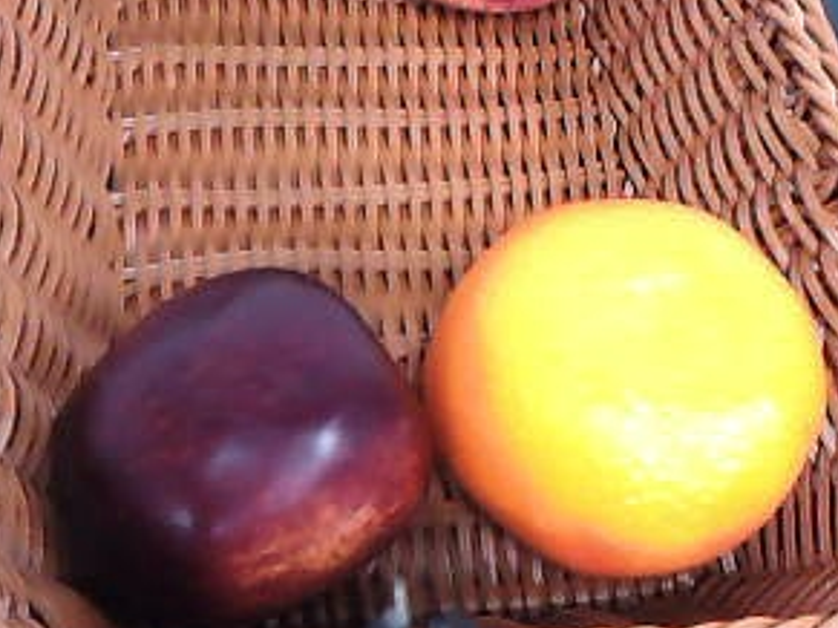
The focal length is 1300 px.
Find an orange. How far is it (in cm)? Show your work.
Position in the image: (629, 384)
Opposite edges: (490, 249), (761, 520)
Apparent span = √((761 - 490)² + (520 - 249)²) = 383 px
Real span ≈ 7.2 cm
Depth = focal length · real span / apparent span = 1300 · 7.2 / 383 = 24.4 cm
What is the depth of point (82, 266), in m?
0.281
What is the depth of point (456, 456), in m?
0.250
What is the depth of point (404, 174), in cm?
32.9
